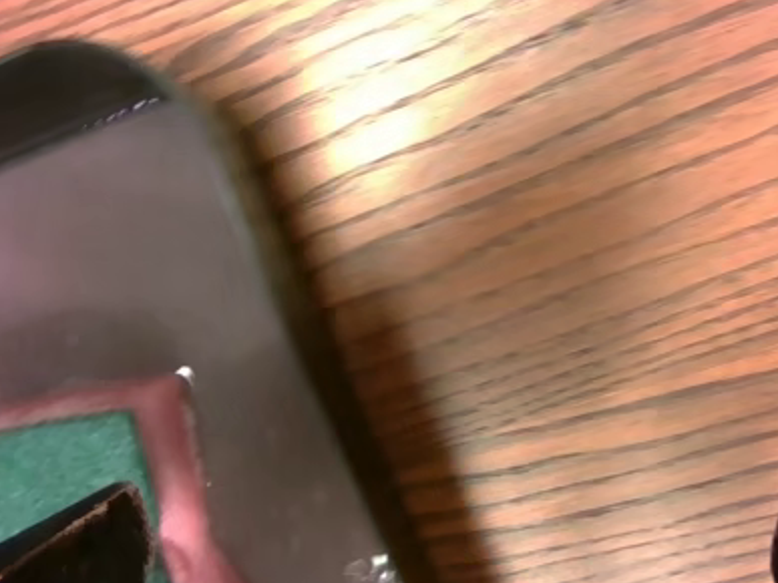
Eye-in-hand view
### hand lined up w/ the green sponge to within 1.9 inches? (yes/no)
No.

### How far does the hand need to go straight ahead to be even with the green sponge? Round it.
About 2 inches.

